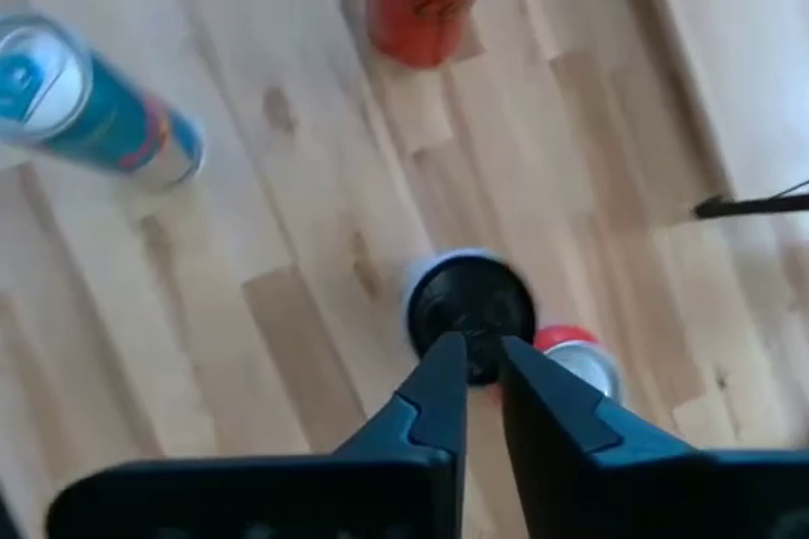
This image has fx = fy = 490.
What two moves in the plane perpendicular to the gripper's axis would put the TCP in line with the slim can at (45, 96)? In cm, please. 17.0 cm left / 5.4 cm up
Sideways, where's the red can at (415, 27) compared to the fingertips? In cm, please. 2.9 cm left
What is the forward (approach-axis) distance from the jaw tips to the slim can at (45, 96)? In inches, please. 4.2 in
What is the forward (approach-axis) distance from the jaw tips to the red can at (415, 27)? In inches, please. 8.9 in
